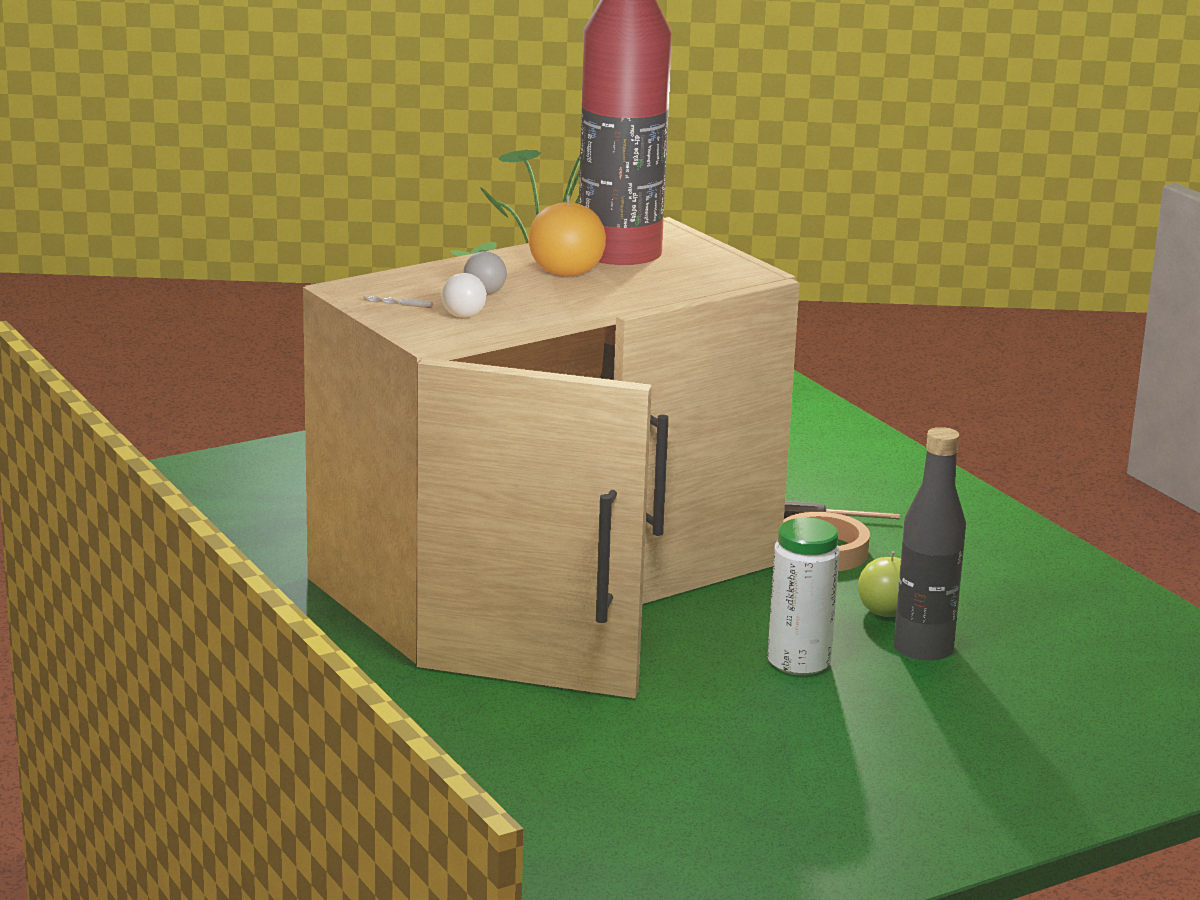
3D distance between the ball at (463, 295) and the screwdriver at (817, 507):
0.57 m
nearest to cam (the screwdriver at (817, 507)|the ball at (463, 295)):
the ball
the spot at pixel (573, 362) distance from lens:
2.74 m
